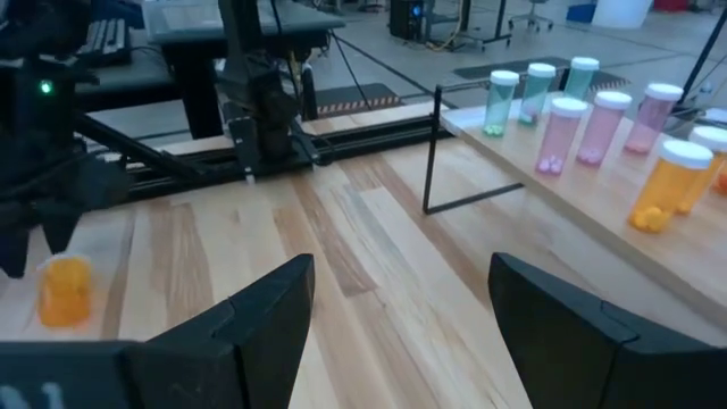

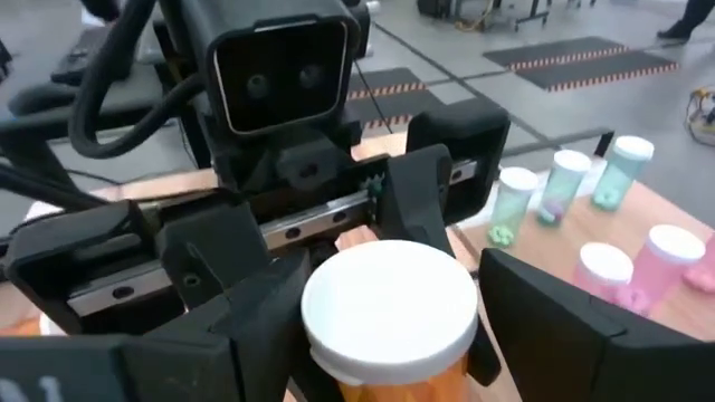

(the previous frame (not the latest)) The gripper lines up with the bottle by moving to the right.
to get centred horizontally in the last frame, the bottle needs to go left.
